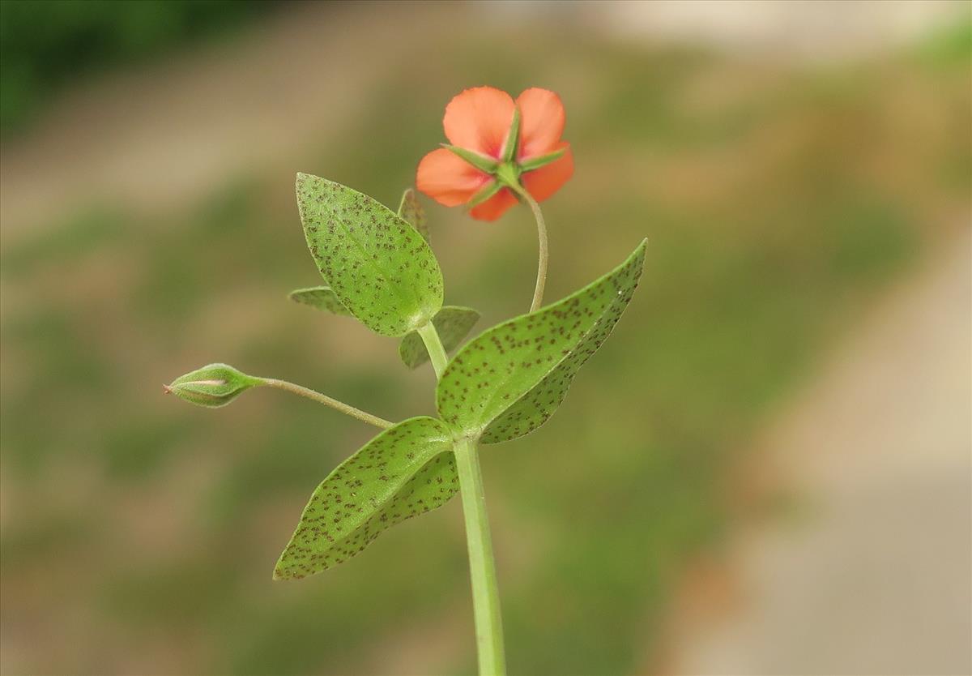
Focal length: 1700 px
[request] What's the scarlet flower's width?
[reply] 1.3 cm
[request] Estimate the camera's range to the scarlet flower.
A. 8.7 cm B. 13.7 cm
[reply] B. 13.7 cm
